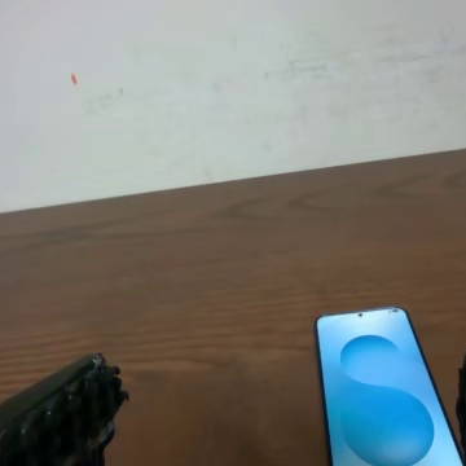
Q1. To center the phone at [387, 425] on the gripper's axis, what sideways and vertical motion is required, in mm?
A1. It's 58 mm right and 143 mm down in the gripper's frame.

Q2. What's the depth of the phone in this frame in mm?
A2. It's roughly 253 mm from the lens.

